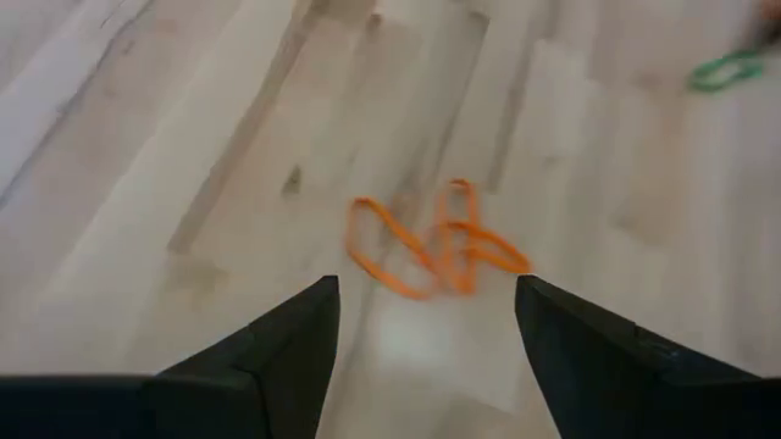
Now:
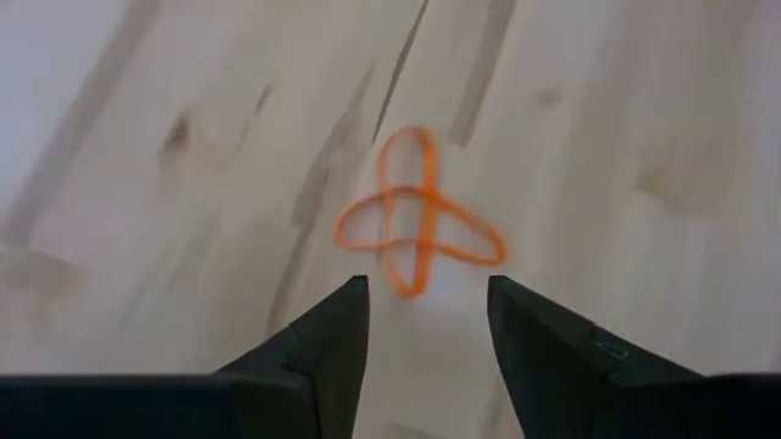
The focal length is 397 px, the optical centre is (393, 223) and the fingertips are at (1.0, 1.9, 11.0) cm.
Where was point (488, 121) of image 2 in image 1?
[511, 176]
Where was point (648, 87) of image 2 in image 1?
[618, 155]
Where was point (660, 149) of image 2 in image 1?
[629, 198]
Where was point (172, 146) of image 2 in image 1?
[289, 189]
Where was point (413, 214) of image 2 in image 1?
[462, 240]
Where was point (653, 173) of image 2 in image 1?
[625, 215]
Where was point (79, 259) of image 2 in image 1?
[227, 264]
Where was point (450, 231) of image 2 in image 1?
[489, 252]
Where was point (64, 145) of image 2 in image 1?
[213, 187]
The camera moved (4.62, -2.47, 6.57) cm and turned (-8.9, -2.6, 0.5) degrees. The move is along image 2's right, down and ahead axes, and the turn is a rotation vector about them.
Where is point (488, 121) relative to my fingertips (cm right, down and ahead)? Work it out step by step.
Match in image 1: (511, 176)
Lens distortion: small
Corrected for the turn = (511, 176) rotated by (8.9, 2.6, -0.5) degrees = (534, 109)
Parallax in x = 534 - 488 = 46 px
Pixels from centre = 534 - 393 = 141 px
Depth = (focal length * move right - pixels from centre * move ahead) / parallax = (397 * 4.62 - 141 * 6.57) / 46 = (1834.14 - 926.37) / 46 = 907.77 / 46 = 19.7 cm
Right of the camera = (x - centre x) * depth / focal length = (488 - 393) * 19.7 / 397 = 4.7 cm
Down from the camera = (y - centre y) * depth / focal length = (121 - 223) * 19.7 / 397 = -5.1 cm
Offset = (right, down, depth) - fingertips = (4.7, -5.1, 19.7) - (1.0, 1.9, 11.0) = (3.7, -7.0, 8.7) cm
Would the fingertips close on that exact spot? no
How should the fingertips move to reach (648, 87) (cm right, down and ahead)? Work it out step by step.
Match in image 1: (618, 155)
Lens distortion: small
Corrected for the turn = (618, 155) rotated by (8.9, 2.6, -0.5) degrees = (652, 84)
Parallax in x = 652 - 648 = 4 px, too small to triangulate
Depth by eye: about 21.2 cm
Right of the camera: about 13.8 cm
Down from the camera: about -7.4 cm
Offset = (right, down, depth) - fingertips = (13.8, -7.4, 21.2) - (1.0, 1.9, 11.0) = (12.8, -9.3, 10.2) cm
Would the fingertips close on that exact spot? no
